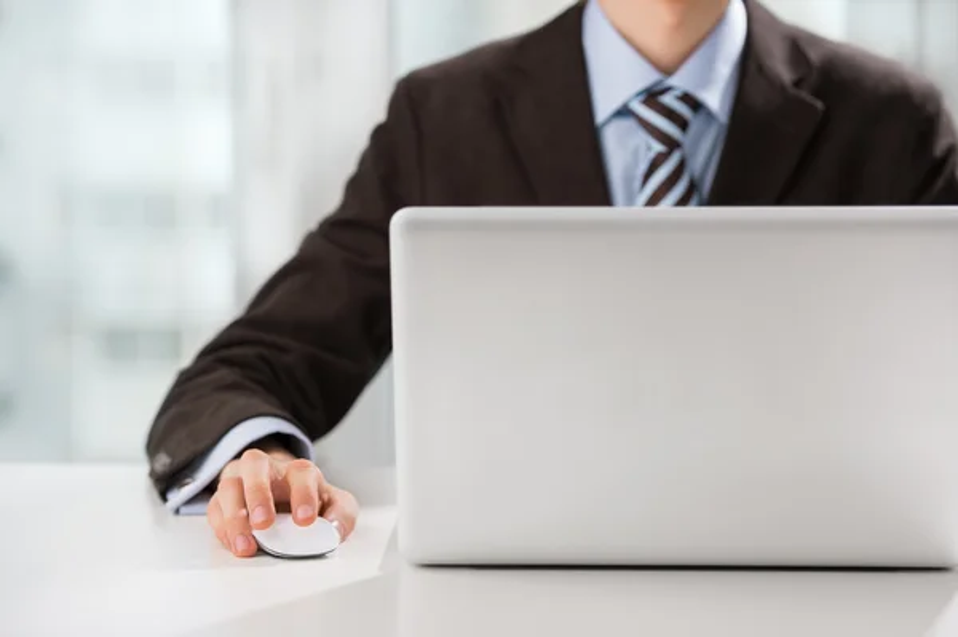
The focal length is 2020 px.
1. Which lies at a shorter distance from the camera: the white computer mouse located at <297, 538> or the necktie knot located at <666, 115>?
The nearer one is the white computer mouse.
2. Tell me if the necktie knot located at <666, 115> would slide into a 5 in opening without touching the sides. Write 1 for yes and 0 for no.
1
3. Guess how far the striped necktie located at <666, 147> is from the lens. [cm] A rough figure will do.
The depth is 185 cm.
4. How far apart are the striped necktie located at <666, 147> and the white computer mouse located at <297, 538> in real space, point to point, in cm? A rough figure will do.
About 65 cm.
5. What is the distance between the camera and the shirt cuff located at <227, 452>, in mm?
It's 1498 mm away.
